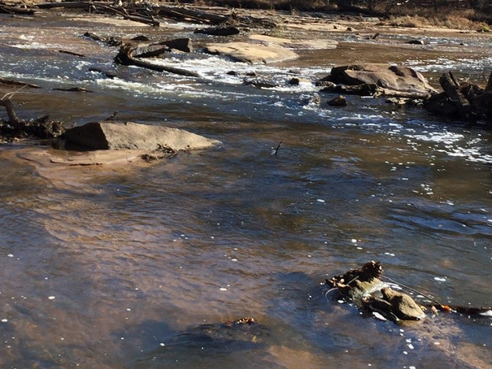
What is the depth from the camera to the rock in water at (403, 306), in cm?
446.1
